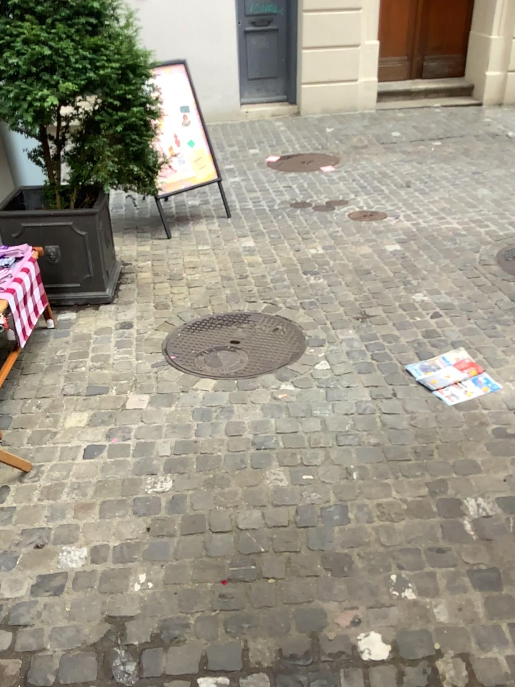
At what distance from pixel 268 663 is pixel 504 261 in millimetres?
3090

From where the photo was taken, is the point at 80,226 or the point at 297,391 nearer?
the point at 297,391

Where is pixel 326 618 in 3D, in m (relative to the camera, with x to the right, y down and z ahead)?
(0.20, 0.80, 2.00)

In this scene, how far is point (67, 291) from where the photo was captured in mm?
3816

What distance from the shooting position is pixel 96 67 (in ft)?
11.2

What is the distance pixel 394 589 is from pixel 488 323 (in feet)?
5.96

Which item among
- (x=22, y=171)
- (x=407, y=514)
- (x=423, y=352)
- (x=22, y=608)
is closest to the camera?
(x=22, y=608)

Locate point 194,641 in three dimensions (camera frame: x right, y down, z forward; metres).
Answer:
(-0.18, 0.84, 1.95)

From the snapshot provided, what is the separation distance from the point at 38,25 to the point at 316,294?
197 cm

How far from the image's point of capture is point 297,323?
3594mm

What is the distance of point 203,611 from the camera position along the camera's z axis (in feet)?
6.67

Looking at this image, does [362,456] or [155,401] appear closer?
[362,456]

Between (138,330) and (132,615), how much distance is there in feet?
5.92

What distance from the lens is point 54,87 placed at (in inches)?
129

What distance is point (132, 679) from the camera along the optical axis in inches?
72.9

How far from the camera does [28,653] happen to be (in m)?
1.93

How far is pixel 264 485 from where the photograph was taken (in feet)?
8.18

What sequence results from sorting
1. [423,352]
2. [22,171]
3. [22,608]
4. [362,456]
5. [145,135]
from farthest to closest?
[22,171] > [145,135] > [423,352] > [362,456] > [22,608]

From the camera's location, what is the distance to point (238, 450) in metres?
2.67

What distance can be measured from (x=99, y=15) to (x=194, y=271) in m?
1.51

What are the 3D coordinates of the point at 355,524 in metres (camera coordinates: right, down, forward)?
(0.33, 0.61, 2.32)

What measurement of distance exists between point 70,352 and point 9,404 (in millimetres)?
470

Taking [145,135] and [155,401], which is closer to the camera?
[155,401]
